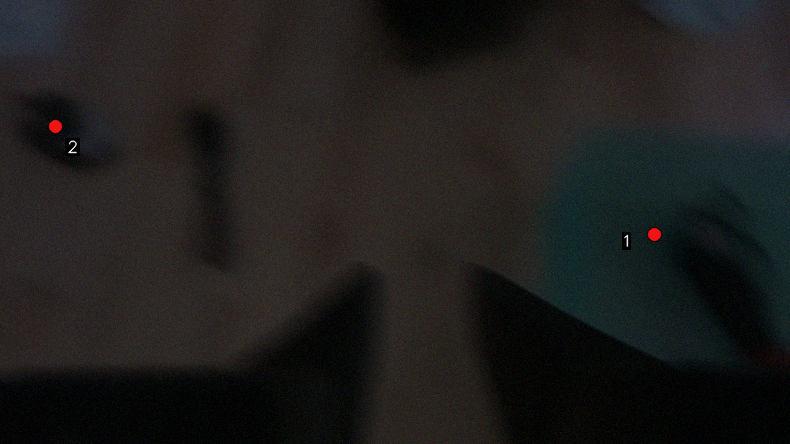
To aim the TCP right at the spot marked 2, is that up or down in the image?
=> up
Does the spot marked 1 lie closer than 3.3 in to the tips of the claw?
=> no
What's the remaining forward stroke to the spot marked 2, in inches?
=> around 5.5 in
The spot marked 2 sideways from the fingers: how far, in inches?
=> 8.1 in to the left
